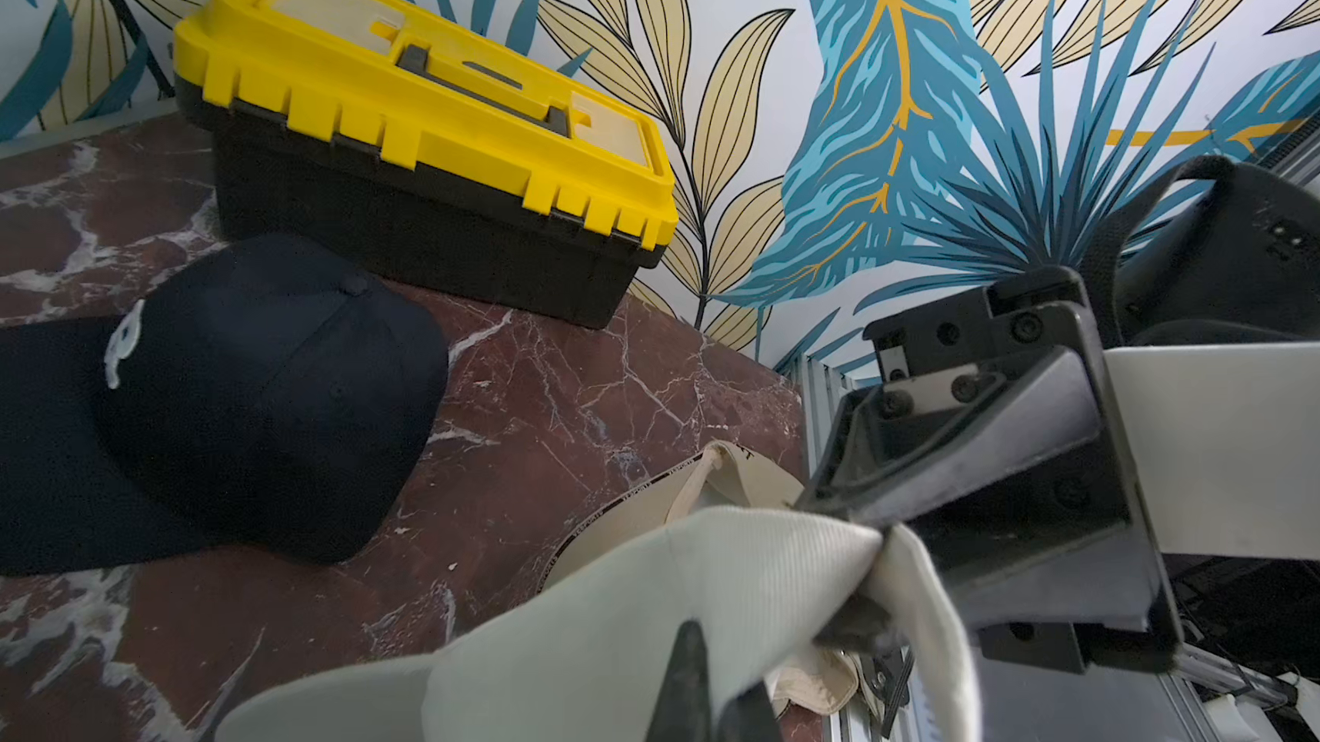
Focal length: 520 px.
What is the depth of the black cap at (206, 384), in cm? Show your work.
Physical size ≈ 14.8 cm
Edge pixels: (202, 260), (212, 544)
Size in pixels = √((212 − 202)² + (544 − 260)²) = 284 px
Distance = focal length × physical size / size in pixels = 520 × 14.8 / 284 = 27.1 cm
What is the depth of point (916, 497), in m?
0.10
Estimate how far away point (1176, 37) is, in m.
0.51
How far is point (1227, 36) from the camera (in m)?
0.51
